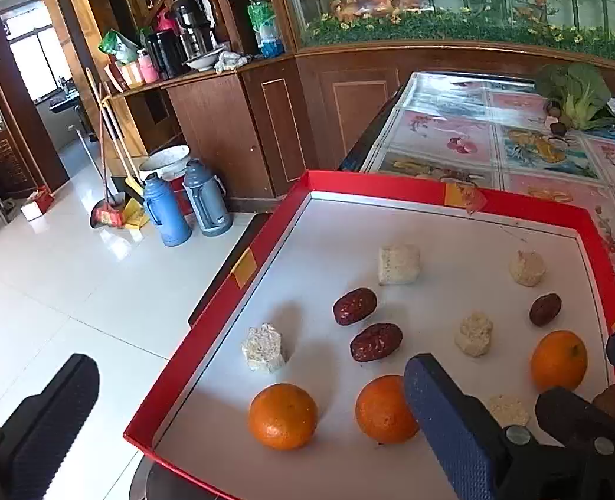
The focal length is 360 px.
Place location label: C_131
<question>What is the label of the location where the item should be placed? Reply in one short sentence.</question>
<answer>The item should be placed at C_131.</answer>
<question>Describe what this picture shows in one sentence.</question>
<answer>A shallow box with a red rim holds orange fruits, wrinkled dark red fruits and pale pieces, in a room with a tiled floor and wooden cabinets.</answer>
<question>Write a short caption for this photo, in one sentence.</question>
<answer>Fruit and pale chunks sit in a shallow box while a gripper reaches over them.</answer>
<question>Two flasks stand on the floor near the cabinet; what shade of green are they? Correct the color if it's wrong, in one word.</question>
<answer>Blue</answer>
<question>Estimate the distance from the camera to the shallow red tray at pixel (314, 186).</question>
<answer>316 millimeters.</answer>
